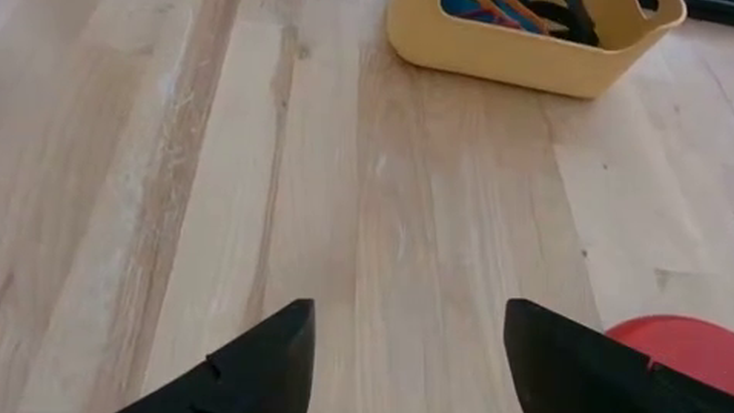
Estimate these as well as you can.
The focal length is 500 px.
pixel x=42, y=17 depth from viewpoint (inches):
13.0
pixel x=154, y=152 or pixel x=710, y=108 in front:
pixel x=154, y=152
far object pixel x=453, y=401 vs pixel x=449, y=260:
pixel x=449, y=260
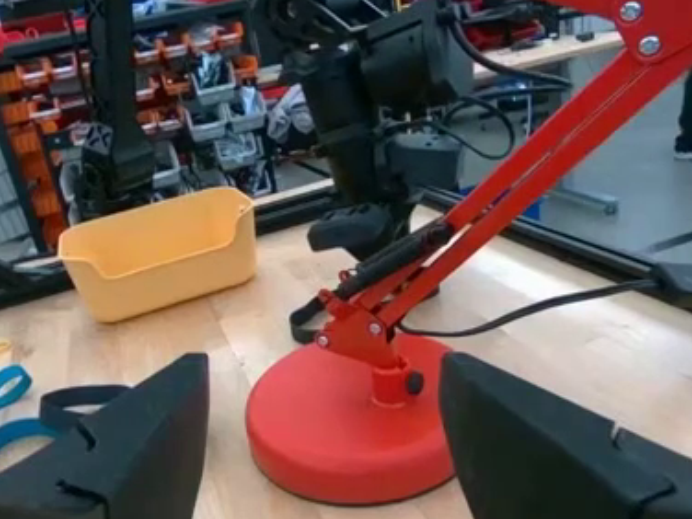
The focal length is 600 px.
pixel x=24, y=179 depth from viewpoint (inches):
93.0
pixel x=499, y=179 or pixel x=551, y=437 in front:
pixel x=551, y=437
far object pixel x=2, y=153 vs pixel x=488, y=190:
pixel x=2, y=153
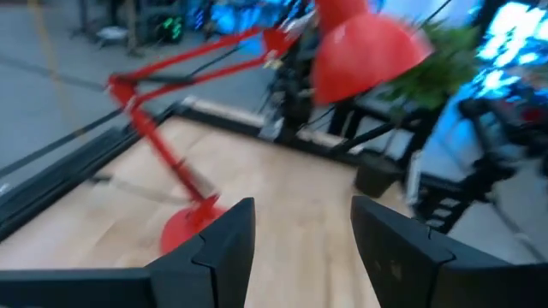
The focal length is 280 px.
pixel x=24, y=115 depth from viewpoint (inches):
82.1
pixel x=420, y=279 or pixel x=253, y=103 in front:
pixel x=420, y=279
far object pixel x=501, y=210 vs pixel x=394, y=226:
pixel x=501, y=210
